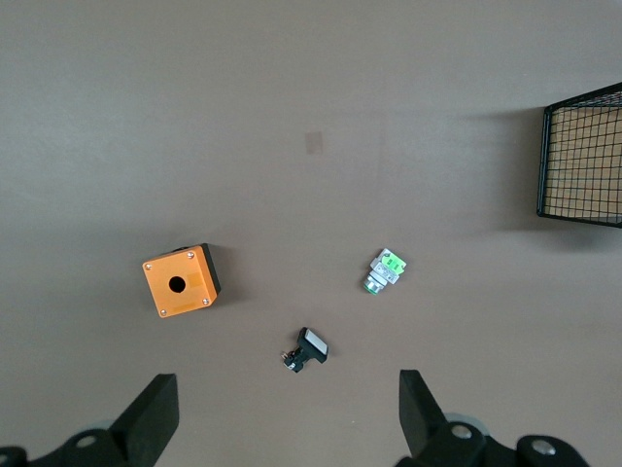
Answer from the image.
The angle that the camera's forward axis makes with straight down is 8 deg.
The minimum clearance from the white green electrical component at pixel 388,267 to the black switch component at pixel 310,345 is 10 centimeters.
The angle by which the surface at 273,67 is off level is 0 deg.
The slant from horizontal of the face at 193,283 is 2 deg.
